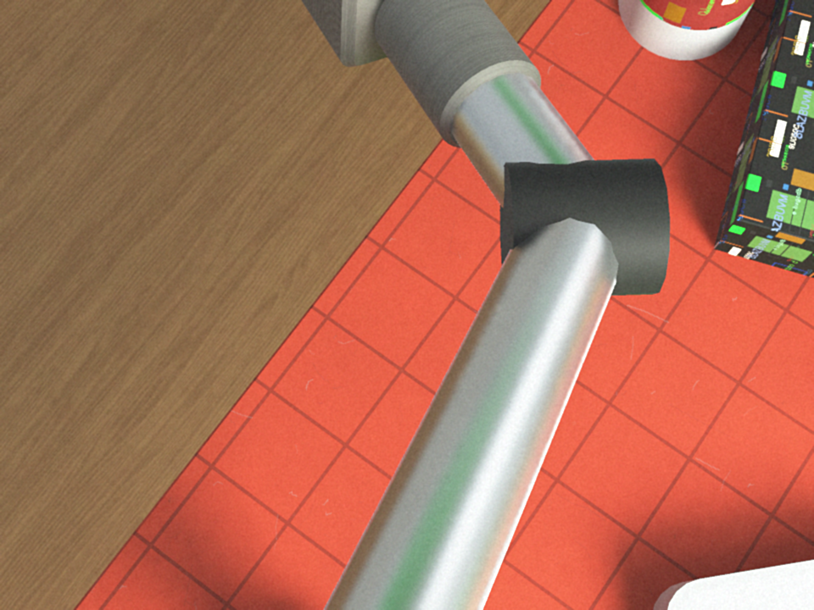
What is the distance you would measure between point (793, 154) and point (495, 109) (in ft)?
1.04

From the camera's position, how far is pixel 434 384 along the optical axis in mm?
707

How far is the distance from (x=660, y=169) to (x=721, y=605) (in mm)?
347

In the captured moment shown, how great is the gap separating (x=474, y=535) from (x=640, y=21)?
52.2cm

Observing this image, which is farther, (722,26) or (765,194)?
(722,26)

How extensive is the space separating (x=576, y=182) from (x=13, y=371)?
123.6cm

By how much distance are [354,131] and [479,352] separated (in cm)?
125.7

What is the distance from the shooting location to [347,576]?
0.32 m

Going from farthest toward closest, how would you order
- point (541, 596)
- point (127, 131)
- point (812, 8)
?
1. point (127, 131)
2. point (812, 8)
3. point (541, 596)

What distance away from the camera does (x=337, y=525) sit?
681 mm

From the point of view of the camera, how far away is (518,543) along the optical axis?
2.226 ft

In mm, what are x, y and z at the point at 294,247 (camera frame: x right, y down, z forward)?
(-156, -80, 1545)

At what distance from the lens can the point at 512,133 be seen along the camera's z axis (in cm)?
44.3

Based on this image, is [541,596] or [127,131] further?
[127,131]

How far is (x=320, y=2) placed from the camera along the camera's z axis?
0.51 metres

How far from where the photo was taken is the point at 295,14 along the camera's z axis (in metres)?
1.65

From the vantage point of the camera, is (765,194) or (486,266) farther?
(486,266)

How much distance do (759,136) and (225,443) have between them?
385 millimetres

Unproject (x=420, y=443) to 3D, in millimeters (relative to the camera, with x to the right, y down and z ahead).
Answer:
(4, 44, 348)

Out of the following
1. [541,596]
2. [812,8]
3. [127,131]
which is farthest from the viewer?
[127,131]

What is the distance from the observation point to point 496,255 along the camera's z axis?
0.73 metres

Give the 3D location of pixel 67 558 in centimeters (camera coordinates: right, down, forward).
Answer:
(-43.6, 32.6, 142.5)

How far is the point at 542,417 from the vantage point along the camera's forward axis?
0.36m
